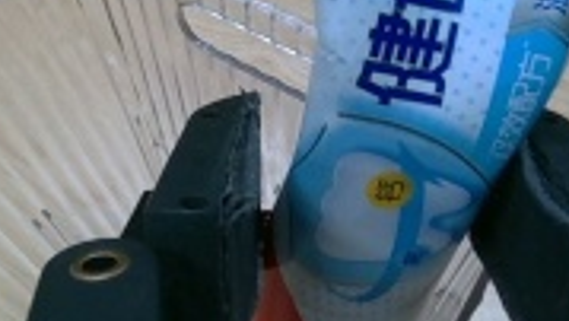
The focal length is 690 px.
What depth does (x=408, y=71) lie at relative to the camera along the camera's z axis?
8.0 cm

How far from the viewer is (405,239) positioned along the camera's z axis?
3.43 inches

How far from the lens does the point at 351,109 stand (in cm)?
8.2

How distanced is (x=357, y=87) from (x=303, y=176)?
14mm

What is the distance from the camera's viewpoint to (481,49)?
0.258 feet

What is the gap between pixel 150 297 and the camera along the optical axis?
0.068 meters

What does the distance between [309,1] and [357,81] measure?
8.43 inches

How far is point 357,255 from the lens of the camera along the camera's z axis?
0.088 metres

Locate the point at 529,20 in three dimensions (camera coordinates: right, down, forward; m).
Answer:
(0.028, -0.016, 0.078)

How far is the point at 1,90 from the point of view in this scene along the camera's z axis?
25.3 cm

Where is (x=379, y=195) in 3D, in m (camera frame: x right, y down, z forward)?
(0.012, 0.004, 0.085)

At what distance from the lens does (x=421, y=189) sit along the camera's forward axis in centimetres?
8.5

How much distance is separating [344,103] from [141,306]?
3.3 cm

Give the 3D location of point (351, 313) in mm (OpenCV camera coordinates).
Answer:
(9, 20, 91)

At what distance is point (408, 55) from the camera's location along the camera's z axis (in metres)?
0.079

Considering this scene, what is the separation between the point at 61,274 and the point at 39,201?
0.589 feet
